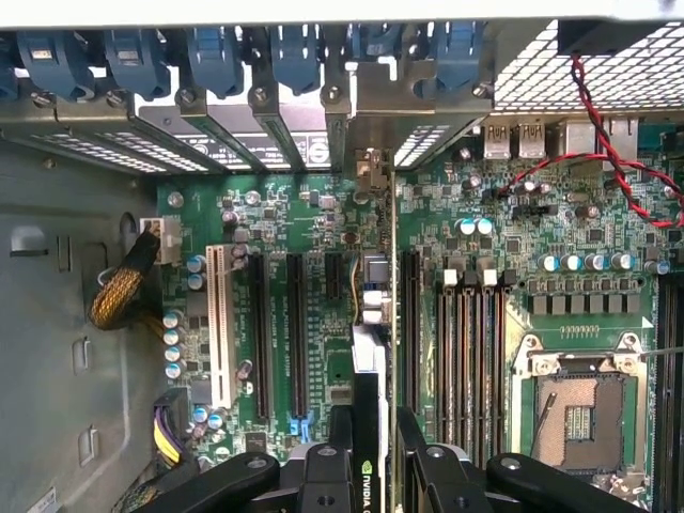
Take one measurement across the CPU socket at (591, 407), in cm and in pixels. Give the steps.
Physical span ≈ 7.7 cm
Edges: (511, 407), (646, 407)
Apparent span = 646 - 511 = 135 px
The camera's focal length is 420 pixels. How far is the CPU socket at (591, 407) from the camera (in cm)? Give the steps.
Distance from the camera = focal length × physical span / apparent span = 420 × 7.7 / 135 = 24.0 cm
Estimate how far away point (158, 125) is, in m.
0.13
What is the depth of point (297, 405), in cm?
23.1
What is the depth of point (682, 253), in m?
0.23
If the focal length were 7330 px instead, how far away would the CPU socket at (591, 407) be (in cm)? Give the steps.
Distance from the camera = focal length × physical span / apparent span = 7330 × 7.7 / 135 = 418.1 cm
